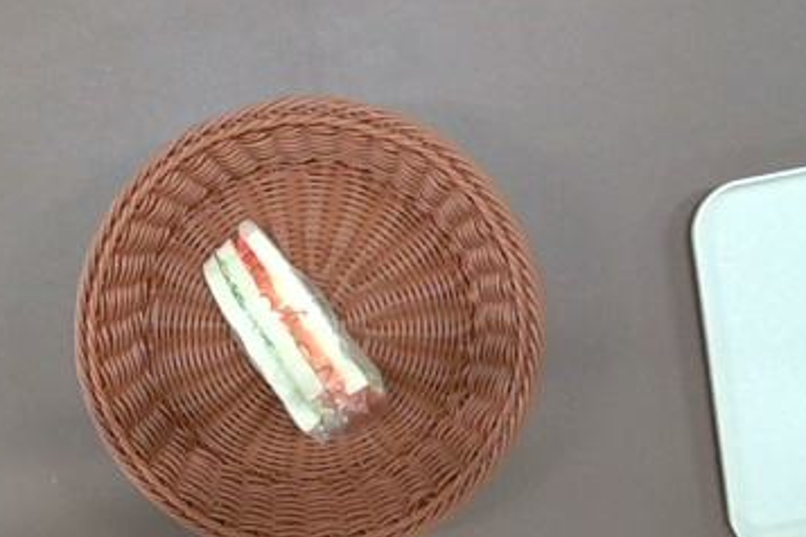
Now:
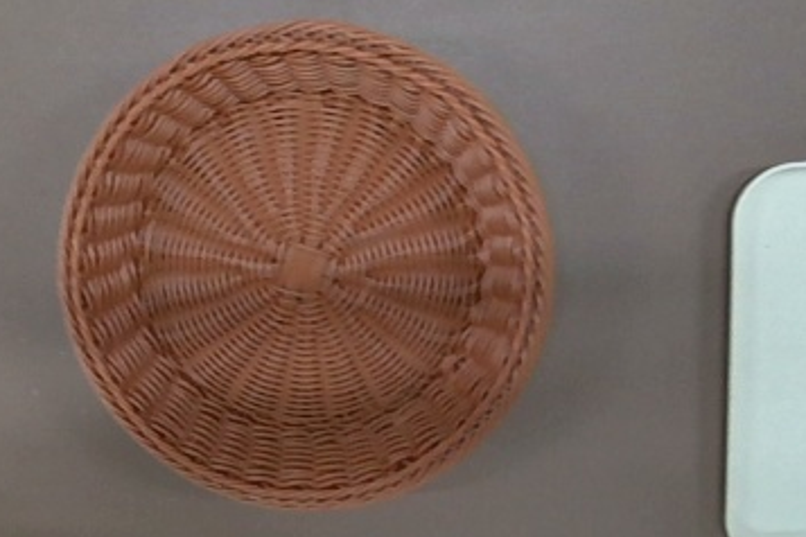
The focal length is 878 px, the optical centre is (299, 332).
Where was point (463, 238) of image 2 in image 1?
[453, 281]
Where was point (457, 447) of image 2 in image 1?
[474, 478]
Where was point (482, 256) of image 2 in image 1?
[471, 296]
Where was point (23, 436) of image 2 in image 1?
[46, 525]
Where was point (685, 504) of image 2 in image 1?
[690, 508]
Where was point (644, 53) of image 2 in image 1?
[592, 96]
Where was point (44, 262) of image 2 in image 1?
[53, 351]
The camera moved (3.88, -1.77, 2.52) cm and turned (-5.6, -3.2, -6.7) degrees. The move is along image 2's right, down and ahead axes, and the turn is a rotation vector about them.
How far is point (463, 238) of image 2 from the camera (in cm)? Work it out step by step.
Same point in image 1: (453, 281)
Lens distortion: small
With the camera's turn undone = (453, 281) rotated by (5.6, 3.2, 6.7) degrees = (516, 215)
Parallax in x = 516 − 463 = 53 px
Pixels from centre = 516 − 299 = 217 px
Depth = (focal length × move right − pixels from centre × move ahead) / parallax = (878 × 3.88 − 217 × 2.52) / 53 = (3406.64 − 546.84) / 53 = 2859.8 / 53 = 54.0 cm
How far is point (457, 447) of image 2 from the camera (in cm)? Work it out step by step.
Same point in image 1: (474, 478)
Lens distortion: small
With the camera's turn undone = (474, 478) rotated by (5.6, 3.2, 6.7) degrees = (510, 415)
Parallax in x = 510 − 457 = 53 px
Pixels from centre = 510 − 299 = 211 px
Depth = (focal length × move right − pixels from centre × move ahead) / parallax = (878 × 3.88 − 211 × 2.52) / 53 = (3406.64 − 531.72) / 53 = 2874.92 / 53 = 54.2 cm
